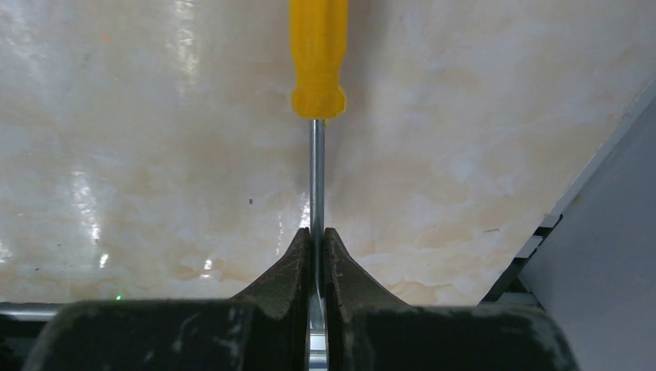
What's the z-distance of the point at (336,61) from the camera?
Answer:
Around 10 cm
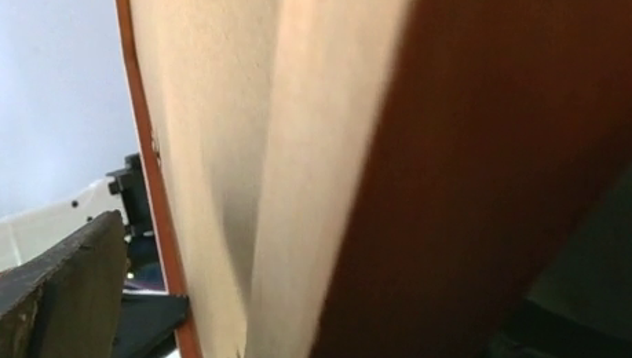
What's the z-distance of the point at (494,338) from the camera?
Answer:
Around 8 cm
